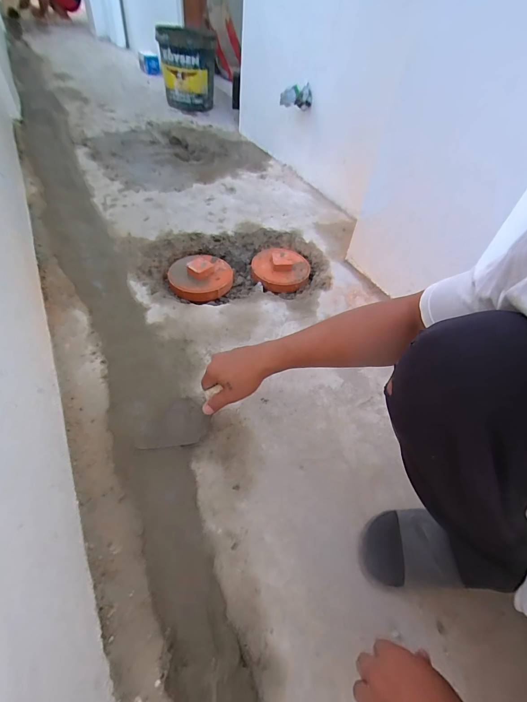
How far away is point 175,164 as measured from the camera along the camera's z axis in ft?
4.300

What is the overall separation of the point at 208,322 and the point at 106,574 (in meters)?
0.489

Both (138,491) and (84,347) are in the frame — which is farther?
(84,347)

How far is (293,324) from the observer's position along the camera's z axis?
2.616 ft

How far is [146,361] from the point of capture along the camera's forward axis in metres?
0.698

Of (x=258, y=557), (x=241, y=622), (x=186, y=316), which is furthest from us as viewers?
(x=186, y=316)

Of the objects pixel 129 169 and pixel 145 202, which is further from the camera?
pixel 129 169

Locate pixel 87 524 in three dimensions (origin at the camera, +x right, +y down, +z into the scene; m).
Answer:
(-0.251, 0.249, 0.491)

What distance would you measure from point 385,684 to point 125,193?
4.335 ft

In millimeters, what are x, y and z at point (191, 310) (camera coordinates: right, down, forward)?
(-169, -97, 795)

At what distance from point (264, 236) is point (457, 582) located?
0.930 meters

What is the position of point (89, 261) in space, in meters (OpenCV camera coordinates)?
(-0.463, -0.241, 0.898)

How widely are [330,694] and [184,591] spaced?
8.41 inches

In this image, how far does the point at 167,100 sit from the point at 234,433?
202.7cm

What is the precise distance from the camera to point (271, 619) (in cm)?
44.0

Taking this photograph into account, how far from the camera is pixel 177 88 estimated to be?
174.5 cm

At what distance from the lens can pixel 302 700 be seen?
0.400 metres

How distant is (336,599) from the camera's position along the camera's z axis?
461 millimetres

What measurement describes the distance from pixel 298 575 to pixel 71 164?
4.942 ft

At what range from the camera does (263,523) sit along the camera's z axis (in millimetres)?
513

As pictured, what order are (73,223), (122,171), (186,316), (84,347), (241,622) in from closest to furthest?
(241,622) → (84,347) → (186,316) → (73,223) → (122,171)

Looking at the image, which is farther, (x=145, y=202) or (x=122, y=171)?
(x=122, y=171)

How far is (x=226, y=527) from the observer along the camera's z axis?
507 mm
